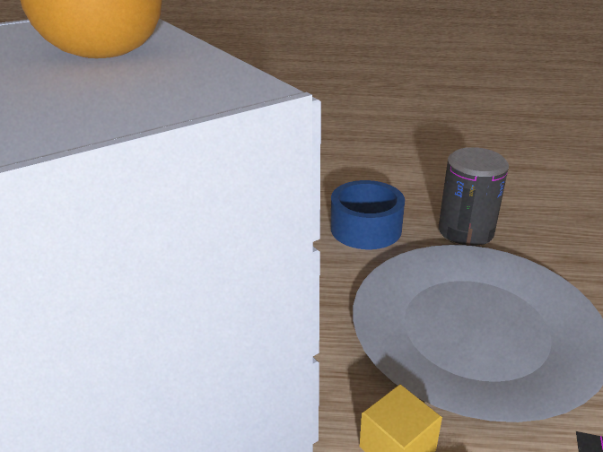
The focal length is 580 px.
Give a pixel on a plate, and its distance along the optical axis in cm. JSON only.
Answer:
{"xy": [483, 333], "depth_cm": 59.6}

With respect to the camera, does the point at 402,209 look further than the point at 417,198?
No

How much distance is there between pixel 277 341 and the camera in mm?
384

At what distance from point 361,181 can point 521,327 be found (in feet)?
0.954

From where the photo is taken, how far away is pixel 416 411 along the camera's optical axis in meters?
0.464

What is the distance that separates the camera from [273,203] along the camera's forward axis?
1.072 ft

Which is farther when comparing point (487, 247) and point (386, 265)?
point (487, 247)

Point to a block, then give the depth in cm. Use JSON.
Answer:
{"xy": [399, 424], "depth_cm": 45.3}

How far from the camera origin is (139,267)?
29.5cm

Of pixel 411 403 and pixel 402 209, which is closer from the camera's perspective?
pixel 411 403

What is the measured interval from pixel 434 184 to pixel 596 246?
24.6 centimetres

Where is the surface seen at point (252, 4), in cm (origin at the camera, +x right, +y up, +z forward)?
(-15.7, 71.6, 187.3)

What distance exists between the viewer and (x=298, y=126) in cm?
31.2

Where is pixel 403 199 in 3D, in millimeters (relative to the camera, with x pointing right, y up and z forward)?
(132, 34, 741)

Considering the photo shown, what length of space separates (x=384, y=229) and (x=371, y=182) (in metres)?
0.089

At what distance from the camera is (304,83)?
1.246m

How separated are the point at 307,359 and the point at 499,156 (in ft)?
1.381

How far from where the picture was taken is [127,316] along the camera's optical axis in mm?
304

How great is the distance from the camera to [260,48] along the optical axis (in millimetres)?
1460
